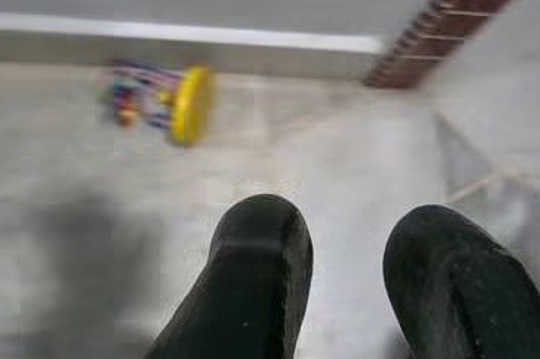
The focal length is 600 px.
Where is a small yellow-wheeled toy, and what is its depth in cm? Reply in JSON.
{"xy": [159, 99], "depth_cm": 67.1}
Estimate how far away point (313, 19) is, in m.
0.598
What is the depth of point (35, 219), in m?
0.640
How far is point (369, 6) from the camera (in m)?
0.568
